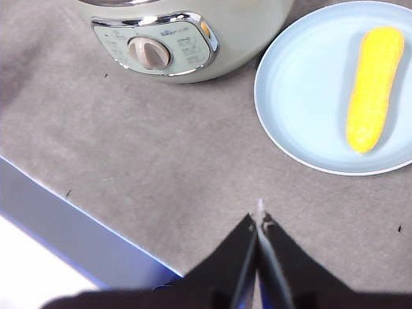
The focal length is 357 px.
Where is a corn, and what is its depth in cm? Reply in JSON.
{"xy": [373, 88], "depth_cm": 33.3}
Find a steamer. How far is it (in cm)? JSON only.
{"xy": [237, 17], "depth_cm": 34.3}
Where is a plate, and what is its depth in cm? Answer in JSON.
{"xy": [300, 97], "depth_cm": 38.2}
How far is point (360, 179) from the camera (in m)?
0.34
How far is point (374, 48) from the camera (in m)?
0.35
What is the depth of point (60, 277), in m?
0.36
